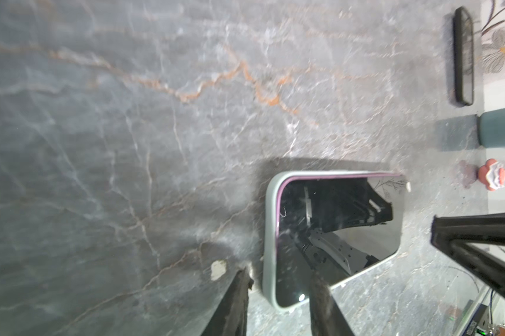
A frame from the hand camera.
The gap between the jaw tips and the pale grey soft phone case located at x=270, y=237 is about 0.019 m.
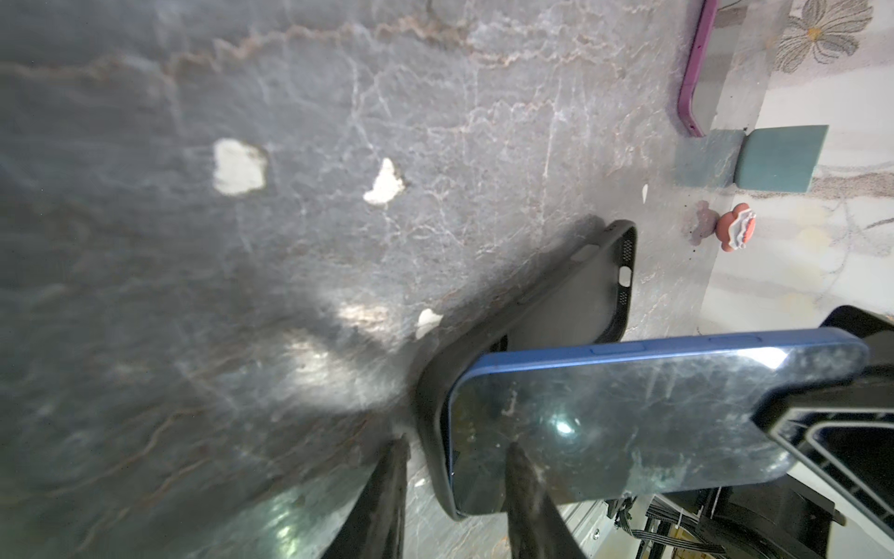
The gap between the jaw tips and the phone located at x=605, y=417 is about 0.052 m.
